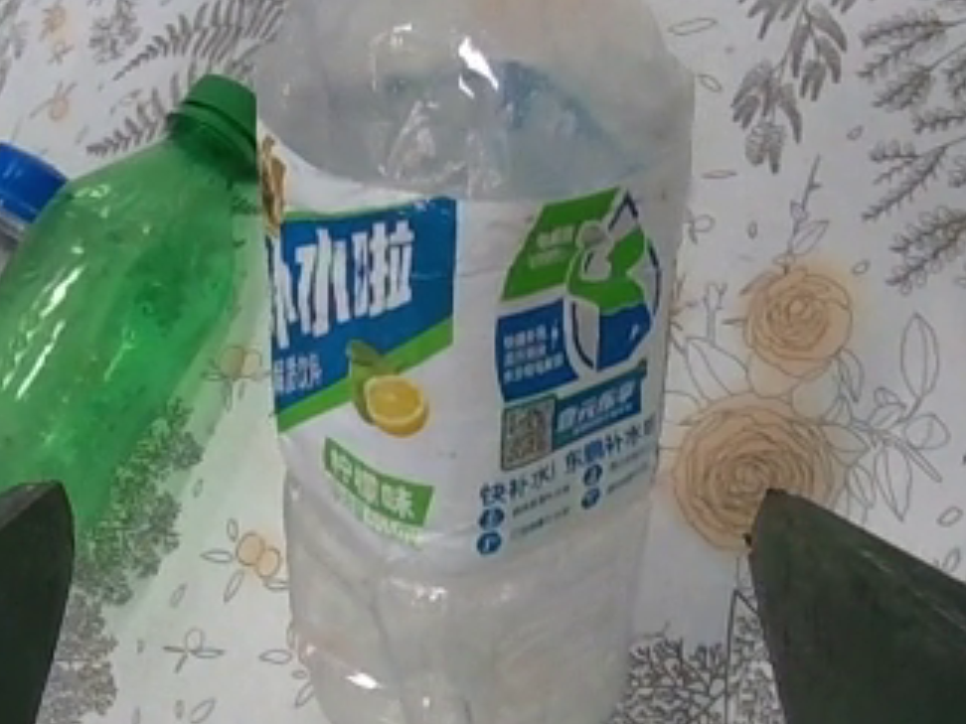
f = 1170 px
Suppose the gripper picks items starting from the bottom of the frame and working up. Which of the green cap at (x=213, y=120) or the green bottle at (x=111, y=305) does it pick second?
The green cap
Which of the green bottle at (x=111, y=305) or the green cap at (x=213, y=120) survives longer if the picture is cropped upward from its bottom?
The green cap
